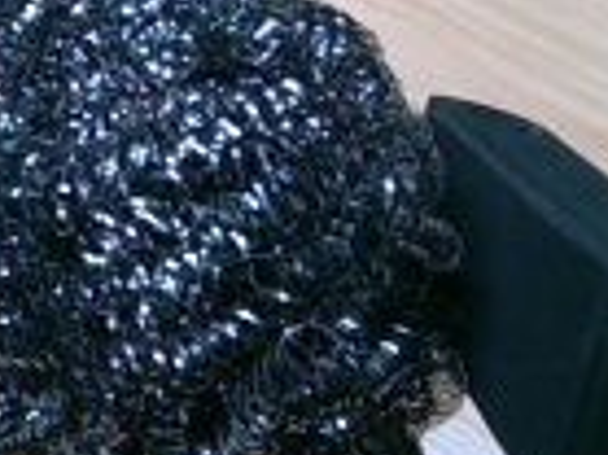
- range to the point at column 242, row 124: 77 mm.
- the point at column 37, row 220 depth (from camera): 77 mm.
- distance camera to the point at column 513, row 89: 381 mm.
- front-most of the point at column 562, row 67, the point at column 500, row 273: The point at column 500, row 273.
